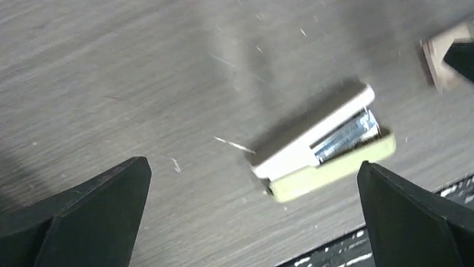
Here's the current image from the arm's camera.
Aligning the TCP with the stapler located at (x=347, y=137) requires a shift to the right.
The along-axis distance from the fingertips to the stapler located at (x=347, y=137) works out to 0.078 metres.
